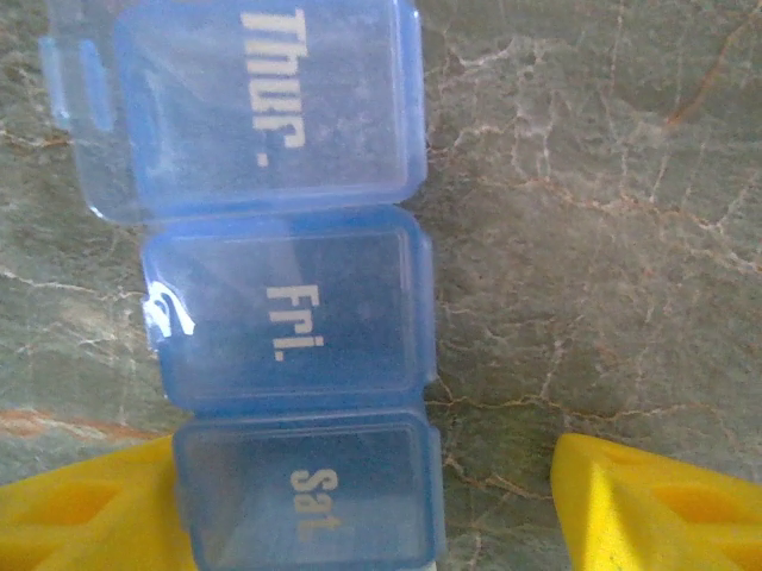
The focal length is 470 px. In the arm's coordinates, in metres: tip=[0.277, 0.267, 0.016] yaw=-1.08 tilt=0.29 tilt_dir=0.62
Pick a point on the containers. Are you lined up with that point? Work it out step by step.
Containers: at (280, 177)
Where the gripper would land: (387, 456)
Error right in the picture: about -0.013 m
Error up in the picture: about 0.054 m
Picture right, in the arm's axes = (cos(yaw), sin(yaw)) = (cos(-1.08), sin(-1.08)) = (0.471, -0.882)
Picture up, in the arm's axes = (-sin(yaw), cos(yaw)) = (0.882, 0.471)
Move = error right * picture right + error up * picture up = -0.013 * (0.471, -0.882) + 0.054 * (0.882, 0.471) = (0.042, 0.037) m
New position = tip + move = (0.277, 0.267) + (0.042, 0.037) = (0.319, 0.304) m
Distance to move = sqrt(0.042^2 + 0.037^2) = 0.056 m
Lined up (within 0.02 m)? 0.056 >= 0.02, so no
